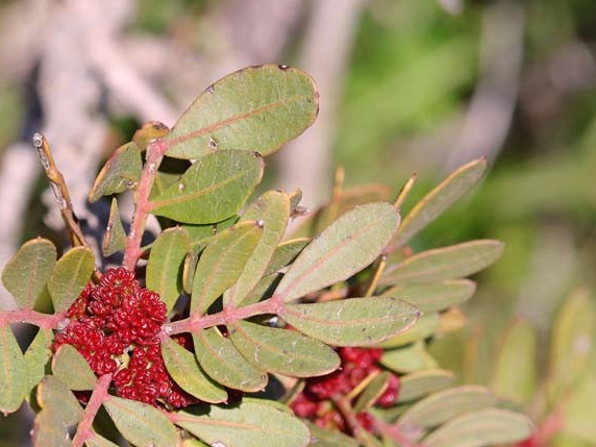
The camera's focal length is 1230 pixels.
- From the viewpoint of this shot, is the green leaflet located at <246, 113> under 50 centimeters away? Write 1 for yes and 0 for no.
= 1
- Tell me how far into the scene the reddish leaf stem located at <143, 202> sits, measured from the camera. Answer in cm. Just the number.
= 19.6
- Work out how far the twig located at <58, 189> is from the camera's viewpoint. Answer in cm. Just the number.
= 18.8
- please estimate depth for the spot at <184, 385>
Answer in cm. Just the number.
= 19.4
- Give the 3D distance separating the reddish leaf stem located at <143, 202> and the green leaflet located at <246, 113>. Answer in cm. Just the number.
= 2.2
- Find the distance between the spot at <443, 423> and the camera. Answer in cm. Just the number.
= 23.5
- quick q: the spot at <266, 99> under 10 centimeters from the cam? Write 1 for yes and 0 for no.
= 0
